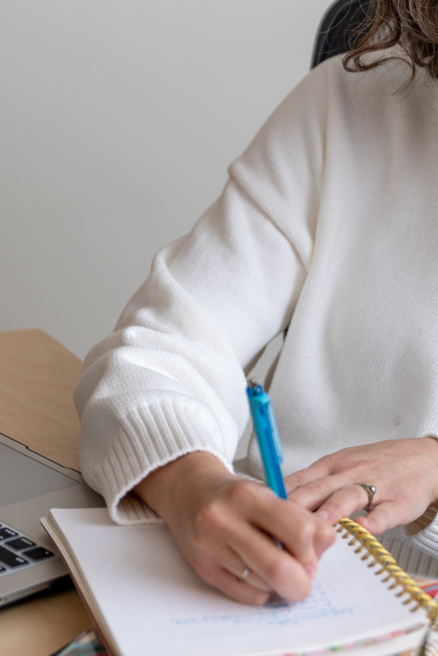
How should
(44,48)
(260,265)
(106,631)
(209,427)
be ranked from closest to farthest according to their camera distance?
1. (106,631)
2. (209,427)
3. (260,265)
4. (44,48)

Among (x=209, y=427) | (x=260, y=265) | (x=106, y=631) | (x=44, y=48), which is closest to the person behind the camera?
(x=106, y=631)

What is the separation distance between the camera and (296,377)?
4.82 feet

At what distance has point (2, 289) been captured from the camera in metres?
2.33

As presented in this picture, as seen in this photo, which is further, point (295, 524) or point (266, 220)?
point (266, 220)

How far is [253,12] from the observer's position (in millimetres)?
2358

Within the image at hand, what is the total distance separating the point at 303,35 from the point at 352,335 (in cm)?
108

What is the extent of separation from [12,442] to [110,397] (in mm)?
130

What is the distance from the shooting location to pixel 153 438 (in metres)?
1.19

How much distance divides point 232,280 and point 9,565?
42 centimetres

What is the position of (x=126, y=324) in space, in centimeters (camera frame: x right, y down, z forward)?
(-9, 0, 139)

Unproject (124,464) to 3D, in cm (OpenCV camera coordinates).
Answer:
(-7, 11, 117)

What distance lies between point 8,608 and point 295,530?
0.22 metres

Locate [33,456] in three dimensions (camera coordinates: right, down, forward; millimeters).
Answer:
(-160, 110, 1302)

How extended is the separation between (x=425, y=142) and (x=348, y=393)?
0.26 meters

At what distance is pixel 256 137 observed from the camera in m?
1.51

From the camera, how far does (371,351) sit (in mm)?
1451

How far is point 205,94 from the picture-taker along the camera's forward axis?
2.38m

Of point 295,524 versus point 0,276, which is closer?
point 295,524

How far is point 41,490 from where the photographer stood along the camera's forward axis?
124 cm

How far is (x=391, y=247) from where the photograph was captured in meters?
1.45

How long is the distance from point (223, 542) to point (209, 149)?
4.75 ft
